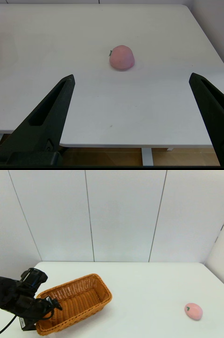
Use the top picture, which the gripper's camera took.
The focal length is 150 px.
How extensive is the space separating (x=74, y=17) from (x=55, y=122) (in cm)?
61.3

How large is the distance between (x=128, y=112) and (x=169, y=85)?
130mm

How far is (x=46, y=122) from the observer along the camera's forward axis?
77mm

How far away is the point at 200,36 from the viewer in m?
0.502

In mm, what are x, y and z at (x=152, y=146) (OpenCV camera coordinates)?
(78, 122, 287)

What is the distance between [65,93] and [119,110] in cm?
24.1

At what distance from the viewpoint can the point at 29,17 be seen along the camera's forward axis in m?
0.623

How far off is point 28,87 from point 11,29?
12.80 inches

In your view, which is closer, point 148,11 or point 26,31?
point 26,31

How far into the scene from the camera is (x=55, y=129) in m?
0.086

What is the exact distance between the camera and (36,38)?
524 mm

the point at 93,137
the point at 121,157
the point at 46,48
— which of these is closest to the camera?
the point at 93,137

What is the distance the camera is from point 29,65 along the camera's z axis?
438 millimetres

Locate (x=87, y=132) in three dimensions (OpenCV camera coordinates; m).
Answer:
(-0.049, 0.098, 0.303)

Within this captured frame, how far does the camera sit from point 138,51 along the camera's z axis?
46.2 centimetres

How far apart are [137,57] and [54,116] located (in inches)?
15.21

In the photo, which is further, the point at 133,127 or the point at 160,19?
the point at 160,19

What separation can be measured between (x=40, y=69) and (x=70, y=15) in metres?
0.312

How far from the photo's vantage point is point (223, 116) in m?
0.078

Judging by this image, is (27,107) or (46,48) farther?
(46,48)

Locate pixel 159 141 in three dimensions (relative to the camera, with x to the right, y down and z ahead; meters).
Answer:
(0.091, 0.111, 0.284)

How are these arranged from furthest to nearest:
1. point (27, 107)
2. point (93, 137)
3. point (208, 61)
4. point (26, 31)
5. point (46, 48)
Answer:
point (26, 31) → point (46, 48) → point (208, 61) → point (27, 107) → point (93, 137)

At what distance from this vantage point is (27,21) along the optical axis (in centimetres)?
60.1
